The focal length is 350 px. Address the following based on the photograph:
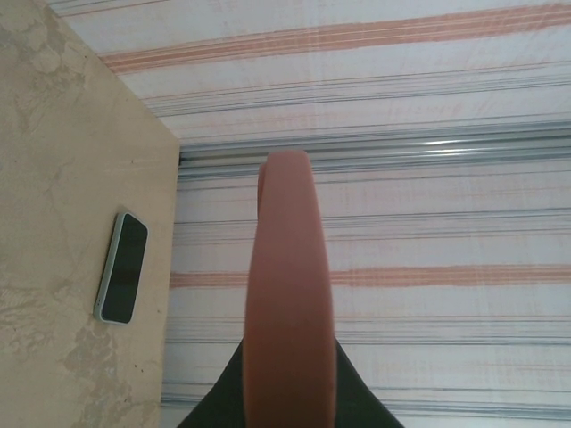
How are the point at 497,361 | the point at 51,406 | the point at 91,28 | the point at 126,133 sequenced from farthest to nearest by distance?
the point at 497,361, the point at 126,133, the point at 91,28, the point at 51,406

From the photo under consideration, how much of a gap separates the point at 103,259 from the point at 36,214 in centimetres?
12.0

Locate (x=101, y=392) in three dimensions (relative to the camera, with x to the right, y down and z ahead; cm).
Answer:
(-23.1, 23.1, 43.9)

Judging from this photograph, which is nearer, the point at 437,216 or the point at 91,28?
the point at 91,28

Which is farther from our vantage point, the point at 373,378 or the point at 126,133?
the point at 373,378

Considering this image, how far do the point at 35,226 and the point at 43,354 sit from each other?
0.132 meters

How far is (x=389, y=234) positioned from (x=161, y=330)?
0.454 metres

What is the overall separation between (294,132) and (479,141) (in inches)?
14.08

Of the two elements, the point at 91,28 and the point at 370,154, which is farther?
the point at 370,154

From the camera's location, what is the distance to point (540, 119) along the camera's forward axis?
0.618 metres

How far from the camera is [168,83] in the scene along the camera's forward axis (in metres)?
0.523

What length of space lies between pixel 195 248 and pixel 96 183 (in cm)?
29.9

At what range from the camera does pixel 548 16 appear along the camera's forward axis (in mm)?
402

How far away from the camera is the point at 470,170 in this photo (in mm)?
683

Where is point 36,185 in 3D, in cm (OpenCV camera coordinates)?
(-25.3, -2.7, 35.4)

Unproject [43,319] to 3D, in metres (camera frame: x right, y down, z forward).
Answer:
(-0.247, 0.112, 0.356)

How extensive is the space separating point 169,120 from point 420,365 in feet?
2.060

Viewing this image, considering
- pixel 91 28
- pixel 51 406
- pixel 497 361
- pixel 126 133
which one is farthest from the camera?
pixel 497 361

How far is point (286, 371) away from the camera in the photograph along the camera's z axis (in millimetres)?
52

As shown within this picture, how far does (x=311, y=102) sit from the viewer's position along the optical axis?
57.6 cm

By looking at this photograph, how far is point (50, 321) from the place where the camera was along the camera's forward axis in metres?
0.365

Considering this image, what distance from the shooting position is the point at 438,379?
0.603m

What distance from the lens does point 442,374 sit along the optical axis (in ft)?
1.984
